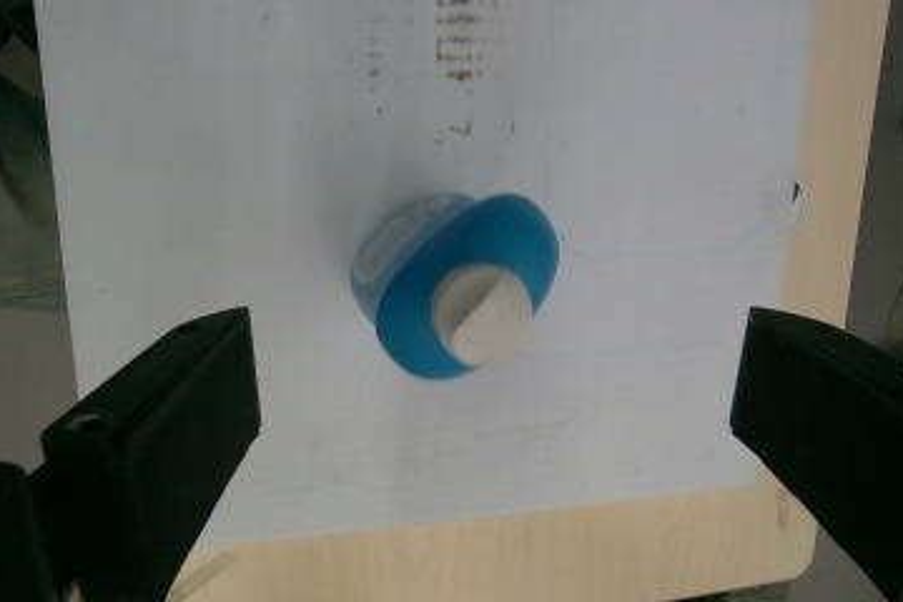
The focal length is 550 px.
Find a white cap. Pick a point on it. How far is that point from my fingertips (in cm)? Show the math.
Where the fingertips would meet: pixel (486, 332), depth ~ 11.2 cm
White cap: pixel (482, 307), depth ~ 17.5 cm
Forward = object depth - fingertip depth = 17.5 - 11.2 = 6.3 cm
Right of the fingertips ~ 0.4 cm
Down from the fingertips ~ -0.4 cm
Total distance = sqrt(forward**2 + right**2 + down**2) = sqrt(6.3**2 + 0.4**2 + (-0.4)**2) = 6.3 cm
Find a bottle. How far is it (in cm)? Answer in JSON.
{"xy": [457, 259], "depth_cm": 19.2}
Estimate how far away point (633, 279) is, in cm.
40.2
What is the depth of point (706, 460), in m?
0.45
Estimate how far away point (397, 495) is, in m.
0.39
